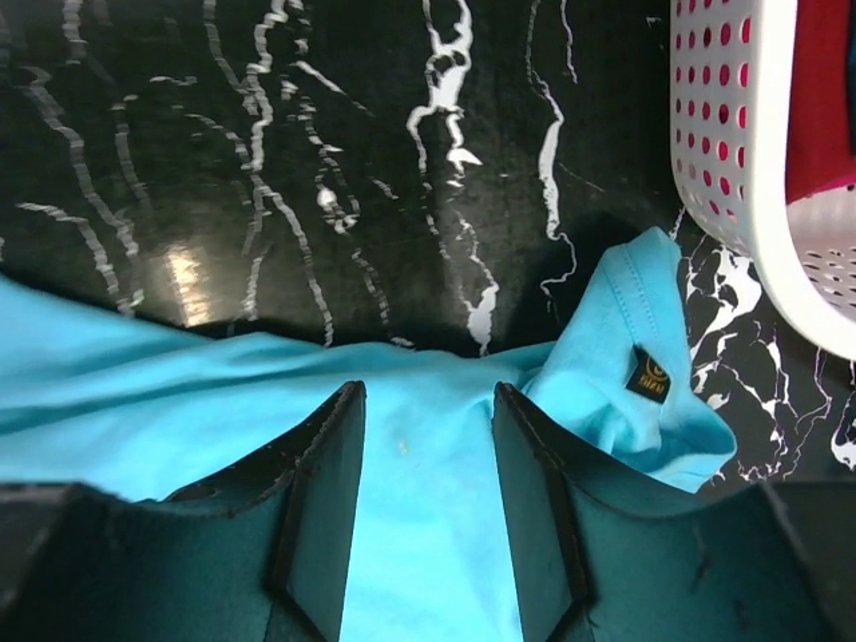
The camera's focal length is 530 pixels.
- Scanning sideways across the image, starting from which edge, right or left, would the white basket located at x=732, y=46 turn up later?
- left
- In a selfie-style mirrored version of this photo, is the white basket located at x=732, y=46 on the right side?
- no
